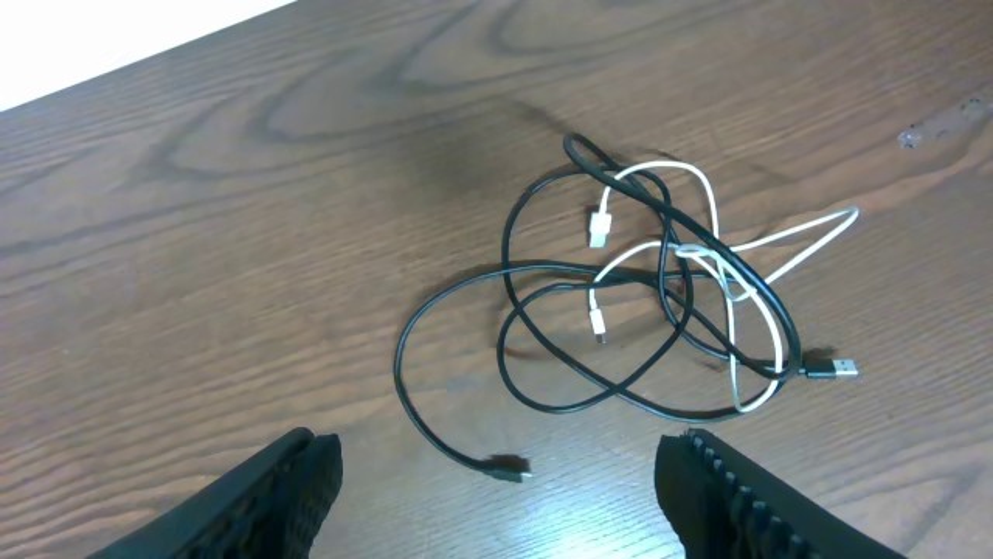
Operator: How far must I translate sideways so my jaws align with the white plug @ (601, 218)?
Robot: Probably 7.4 centimeters right.
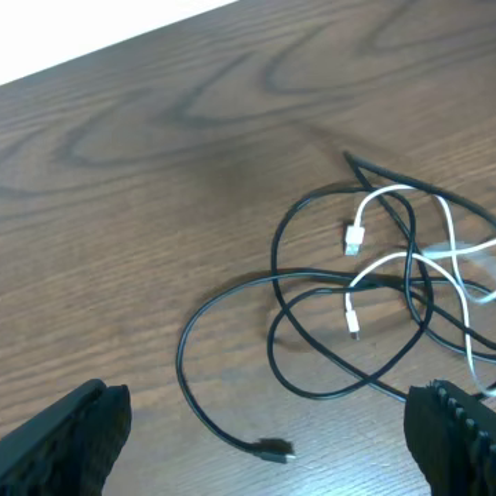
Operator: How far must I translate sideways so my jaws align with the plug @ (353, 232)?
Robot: Probably 7.3 centimeters right.
